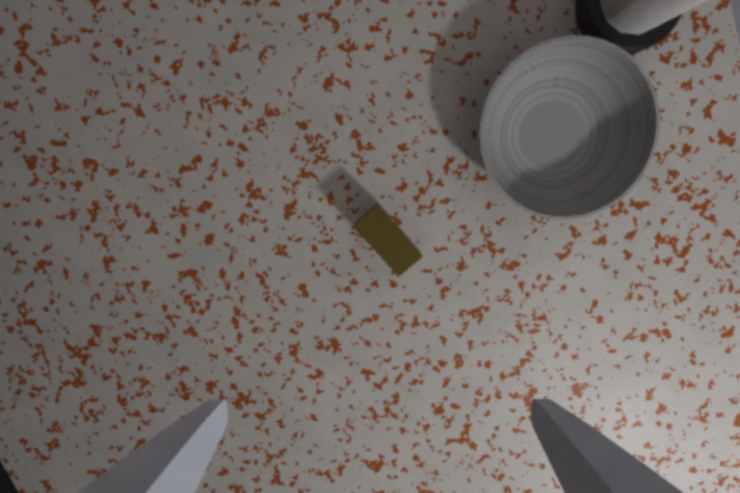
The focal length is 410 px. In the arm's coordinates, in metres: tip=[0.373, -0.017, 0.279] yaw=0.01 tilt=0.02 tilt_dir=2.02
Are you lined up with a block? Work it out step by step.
Block: pixel (388, 239)
Going straight down, the gripper lands at: (381, 243)
Error right in the picture ≈ 0.007 m
Error up in the picture ≈ 0.003 m
Picture right, in the arm's axes = (cos(yaw), sin(yaw)) = (cos(0.01), sin(0.01)) = (1.000, 0.010)
Picture up, in the arm's axes = (-sin(yaw), cos(yaw)) = (-0.010, 1.000)
Move = error right * picture right + error up * picture up = 0.007 * (1.000, 0.010) + 0.003 * (-0.010, 1.000) = (0.007, 0.003) m
Goal = tip + move = (0.373, -0.017) + (0.007, 0.003) = (0.380, -0.014) m
Distance to move = sqrt(0.007^2 + 0.003^2) = 0.008 m
Lined up (within 0.02 m)? 0.008 < 0.02, so yes
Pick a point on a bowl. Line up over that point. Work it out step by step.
Bowl: pixel (569, 127)
Going straight down, the gripper lands at: (381, 243)
Error right in the picture ≈ 0.179 m
Error up in the picture ≈ 0.107 m
Picture right, in the arm's axes = (cos(yaw), sin(yaw)) = (cos(0.01), sin(0.01)) = (1.000, 0.010)
Picture up, in the arm's axes = (-sin(yaw), cos(yaw)) = (-0.010, 1.000)
Move = error right * picture right + error up * picture up = 0.179 * (1.000, 0.010) + 0.107 * (-0.010, 1.000) = (0.178, 0.109) m
Goal = tip + move = (0.373, -0.017) + (0.178, 0.109) = (0.551, 0.092) m
Distance to move = sqrt(0.178^2 + 0.109^2) = 0.209 m
Already lined up (within 0.02 m)? 0.209 >= 0.02, so no
